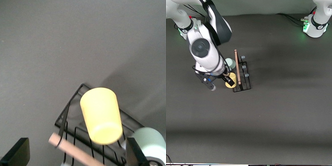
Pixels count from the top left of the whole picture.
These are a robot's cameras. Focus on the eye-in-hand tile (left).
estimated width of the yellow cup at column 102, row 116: 65 millimeters.
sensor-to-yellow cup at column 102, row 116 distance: 275 millimeters.
